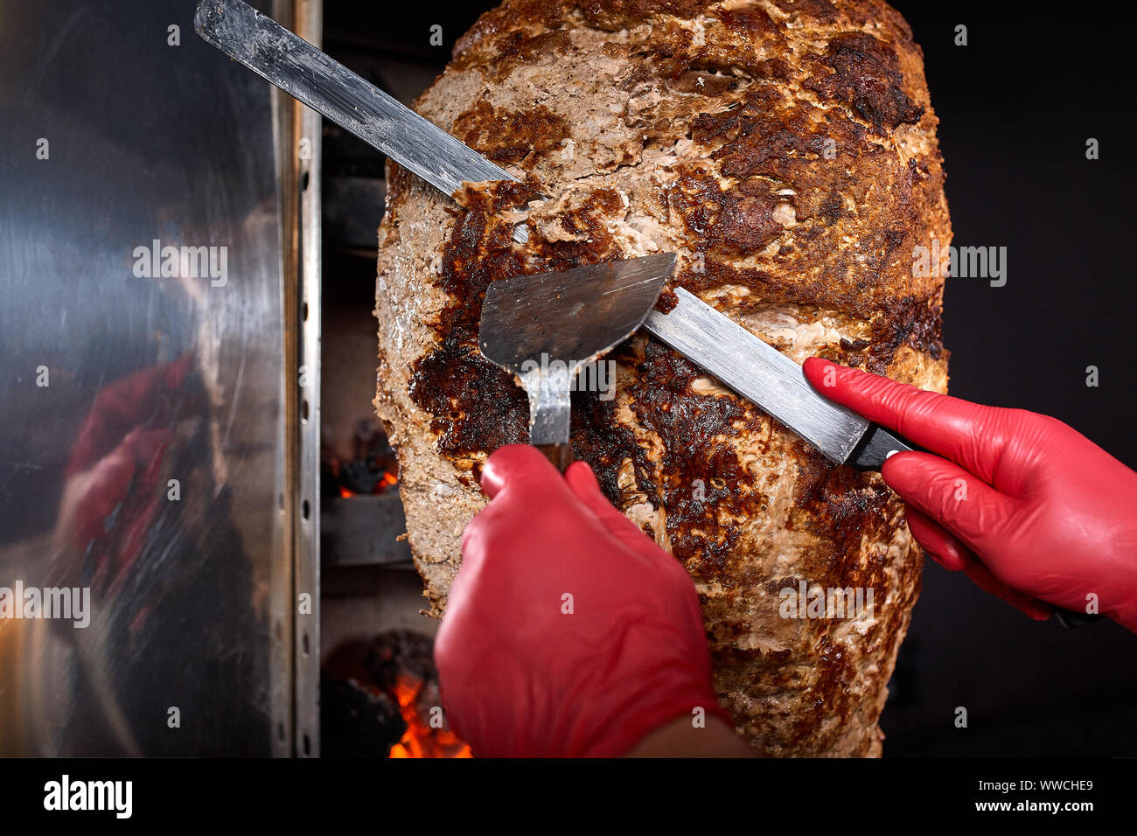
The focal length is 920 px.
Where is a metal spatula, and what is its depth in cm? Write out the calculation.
Pixel: (564, 332)
Endpoints: (521, 385), (666, 253)
Apparent size = √((666 - 521)² + (385 - 253)²) = 196 px
Actual size ≈ 9.0 cm
Depth = focal length × actual size / apparent size = 920 × 9.0 / 196 = 42.2 cm
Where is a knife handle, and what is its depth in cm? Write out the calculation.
Pixel: (891, 442)
Endpoints: (864, 435), (1084, 624)
Apparent size = √((1084 - 864)² + (624 - 435)²) = 290 px
Actual size ≈ 14.1 cm
Depth = focal length × actual size / apparent size = 920 × 14.1 / 290 = 44.7 cm
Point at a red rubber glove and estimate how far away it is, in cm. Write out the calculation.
Pixel: (553, 645)
Endpoints: (503, 447), (614, 755)
Apparent size = √((614 - 503)² + (755 - 447)²) = 327 px
Actual size ≈ 13.5 cm
Depth = focal length × actual size / apparent size = 920 × 13.5 / 327 = 38.0 cm
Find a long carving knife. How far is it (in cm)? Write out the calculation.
Pixel: (771, 381)
Endpoints: (652, 310), (882, 458)
Apparent size = √((882 - 652)² + (458 - 310)²) = 274 px
Actual size ≈ 13.0 cm
Depth = focal length × actual size / apparent size = 920 × 13.0 / 274 = 43.6 cm
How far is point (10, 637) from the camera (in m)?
0.527
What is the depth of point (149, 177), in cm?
56.5
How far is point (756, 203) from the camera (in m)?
0.438
